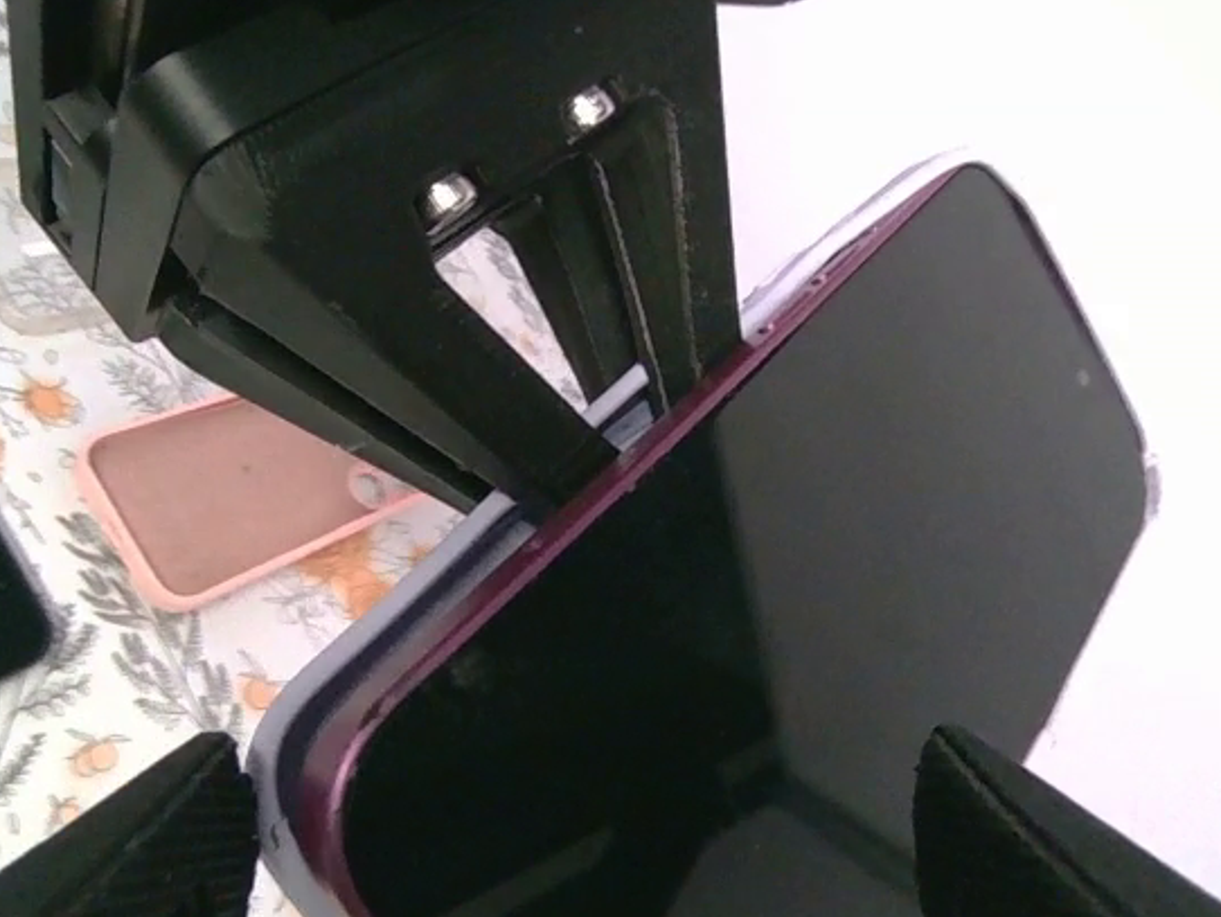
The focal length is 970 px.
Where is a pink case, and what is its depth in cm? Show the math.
Location: (215, 483)
Edges: (208, 402), (284, 566)
Span in pixels = √((284 − 208)² + (566 − 402)²) = 181 px
True span ≈ 7.6 cm
Distance = focal length × true span ÷ span in pixels = 970 × 7.6 ÷ 181 = 40.7 cm
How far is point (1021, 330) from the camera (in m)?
0.15
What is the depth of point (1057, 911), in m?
0.06
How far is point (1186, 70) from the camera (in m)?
0.41
